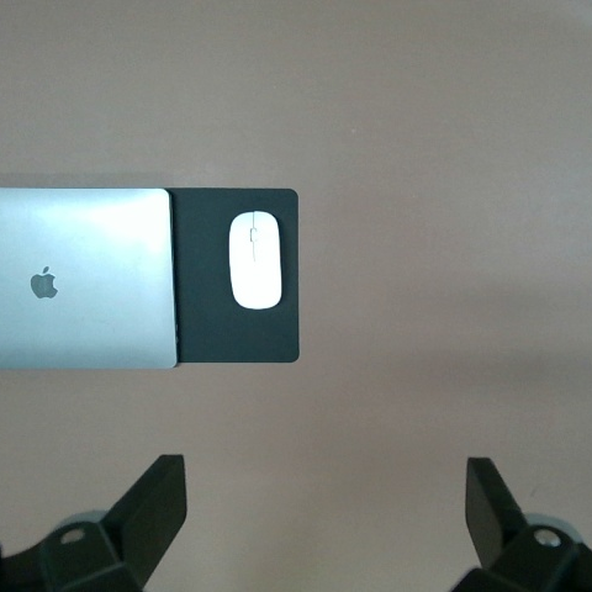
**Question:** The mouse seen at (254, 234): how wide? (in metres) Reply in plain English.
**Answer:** The estimated width of the mouse seen at (254, 234) is 0.057 metres.

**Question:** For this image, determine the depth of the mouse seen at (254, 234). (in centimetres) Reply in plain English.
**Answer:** In this image, the depth of the mouse seen at (254, 234) is roughly 55.4 centimetres.

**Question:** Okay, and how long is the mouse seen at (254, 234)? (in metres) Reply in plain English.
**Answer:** At its longest, the mouse seen at (254, 234) measures roughly 0.114 metres.

